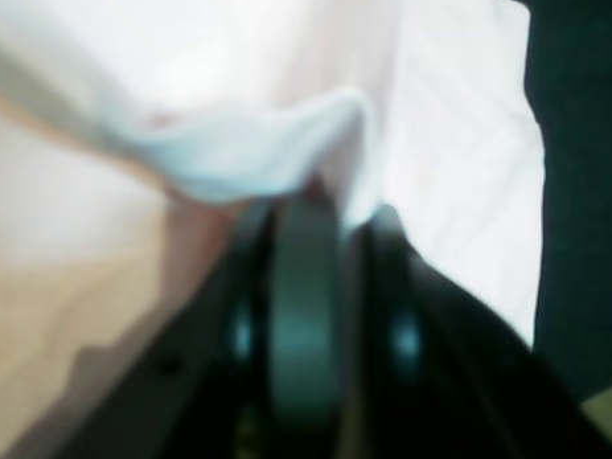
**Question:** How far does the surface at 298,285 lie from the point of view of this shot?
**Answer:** About 9.3 cm

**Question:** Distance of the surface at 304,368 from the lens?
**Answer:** About 8.8 cm

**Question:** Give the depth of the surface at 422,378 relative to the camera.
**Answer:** About 8.2 cm

